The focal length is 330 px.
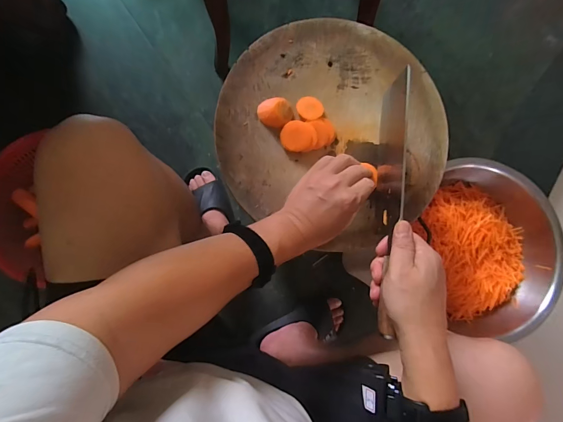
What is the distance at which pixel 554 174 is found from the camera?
3.301 ft

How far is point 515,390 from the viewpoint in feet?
1.480

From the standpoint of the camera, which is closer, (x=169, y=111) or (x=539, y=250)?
(x=539, y=250)

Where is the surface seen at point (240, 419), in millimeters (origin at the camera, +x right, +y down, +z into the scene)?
(-36, 184, 291)

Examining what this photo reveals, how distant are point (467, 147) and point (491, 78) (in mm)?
215

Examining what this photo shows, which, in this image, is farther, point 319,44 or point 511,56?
point 511,56

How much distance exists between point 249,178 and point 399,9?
0.884 m

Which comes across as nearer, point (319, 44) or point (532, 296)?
point (319, 44)

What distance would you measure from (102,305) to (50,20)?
95.1 cm

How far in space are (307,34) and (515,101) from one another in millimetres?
841

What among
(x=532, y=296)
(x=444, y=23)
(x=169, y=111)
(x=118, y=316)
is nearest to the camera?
(x=118, y=316)

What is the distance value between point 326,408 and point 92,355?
373mm

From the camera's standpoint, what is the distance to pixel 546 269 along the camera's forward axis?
2.153 feet

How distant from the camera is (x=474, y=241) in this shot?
0.669 meters

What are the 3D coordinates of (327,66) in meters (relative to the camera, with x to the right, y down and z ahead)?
(0.069, -0.217, 0.497)

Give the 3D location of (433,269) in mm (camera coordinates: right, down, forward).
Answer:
(156, 60, 340)

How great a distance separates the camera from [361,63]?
50.1 centimetres

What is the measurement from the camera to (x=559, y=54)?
1047 millimetres

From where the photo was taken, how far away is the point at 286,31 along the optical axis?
491 mm

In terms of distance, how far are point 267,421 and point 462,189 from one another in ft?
2.021

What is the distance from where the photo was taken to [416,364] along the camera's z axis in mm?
318

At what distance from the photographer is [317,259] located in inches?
34.98

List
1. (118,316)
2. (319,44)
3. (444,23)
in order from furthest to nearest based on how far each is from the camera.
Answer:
(444,23), (319,44), (118,316)
